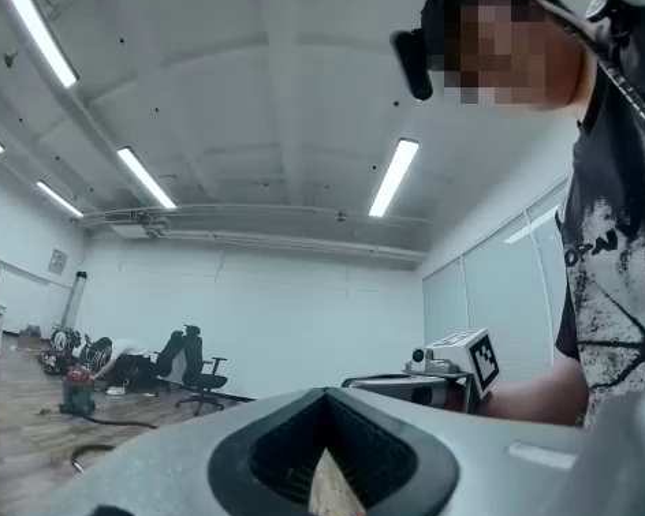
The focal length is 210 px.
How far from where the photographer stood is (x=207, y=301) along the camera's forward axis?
337.5 cm

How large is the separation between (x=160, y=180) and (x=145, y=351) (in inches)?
119.31

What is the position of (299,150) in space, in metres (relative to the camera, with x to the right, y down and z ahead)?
(-0.327, -1.597, 2.971)

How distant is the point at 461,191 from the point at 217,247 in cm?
424.1

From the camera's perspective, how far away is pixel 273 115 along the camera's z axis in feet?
8.078

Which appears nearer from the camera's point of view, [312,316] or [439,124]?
[439,124]

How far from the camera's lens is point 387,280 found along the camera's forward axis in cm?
374.0

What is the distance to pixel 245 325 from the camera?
3250 millimetres

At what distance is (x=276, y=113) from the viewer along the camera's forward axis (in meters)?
2.444

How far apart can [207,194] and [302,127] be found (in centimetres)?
218.4

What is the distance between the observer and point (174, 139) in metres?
2.574

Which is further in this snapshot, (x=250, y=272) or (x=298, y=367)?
(x=250, y=272)

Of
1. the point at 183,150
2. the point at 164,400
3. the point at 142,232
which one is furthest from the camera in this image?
the point at 142,232

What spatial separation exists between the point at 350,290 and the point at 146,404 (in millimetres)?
3544

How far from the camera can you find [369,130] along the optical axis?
257.7cm

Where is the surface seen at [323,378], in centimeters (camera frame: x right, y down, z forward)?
(1.3, 193.2, 296.9)

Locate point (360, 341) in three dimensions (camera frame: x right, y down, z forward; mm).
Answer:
(636, 1393, 3242)

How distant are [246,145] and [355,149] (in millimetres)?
1583

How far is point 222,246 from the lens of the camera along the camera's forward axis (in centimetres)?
383.1

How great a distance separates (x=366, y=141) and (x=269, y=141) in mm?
1353

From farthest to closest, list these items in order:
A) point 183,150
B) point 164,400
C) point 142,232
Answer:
point 142,232 > point 183,150 > point 164,400

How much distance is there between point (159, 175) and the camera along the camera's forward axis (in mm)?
3157
